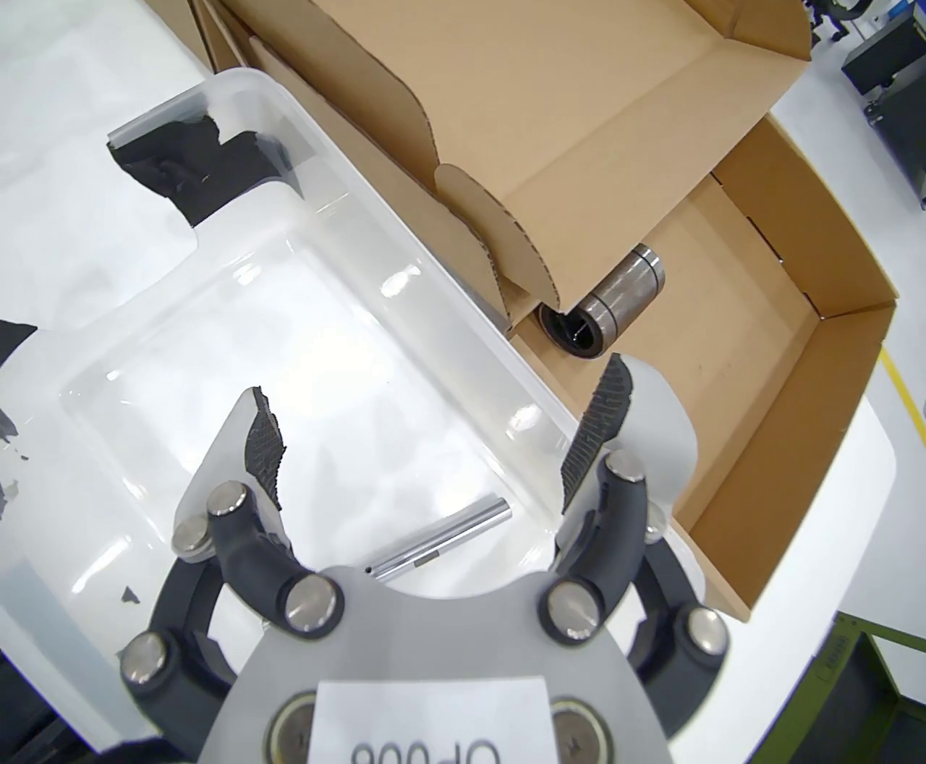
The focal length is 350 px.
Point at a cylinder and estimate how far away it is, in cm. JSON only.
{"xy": [612, 306], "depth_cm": 21.4}
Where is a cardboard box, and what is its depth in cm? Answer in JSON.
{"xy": [561, 126], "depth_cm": 18.9}
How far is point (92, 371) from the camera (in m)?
0.19
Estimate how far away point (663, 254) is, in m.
0.29
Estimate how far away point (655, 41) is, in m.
0.22
